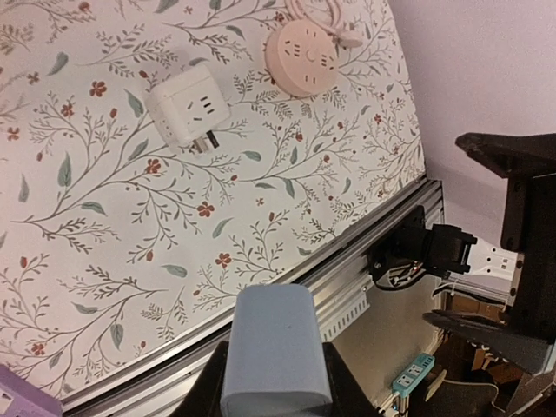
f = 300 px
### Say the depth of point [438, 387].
about 1.268 metres

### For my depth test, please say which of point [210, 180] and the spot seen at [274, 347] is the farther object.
point [210, 180]

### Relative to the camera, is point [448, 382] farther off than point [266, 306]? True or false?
true

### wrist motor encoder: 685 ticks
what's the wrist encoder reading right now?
the wrist encoder reads 685 ticks.

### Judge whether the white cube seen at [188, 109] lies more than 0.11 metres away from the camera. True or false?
true

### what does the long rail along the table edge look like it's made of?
metal

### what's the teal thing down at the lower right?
a power strip

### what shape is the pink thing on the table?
round, like a thick disc

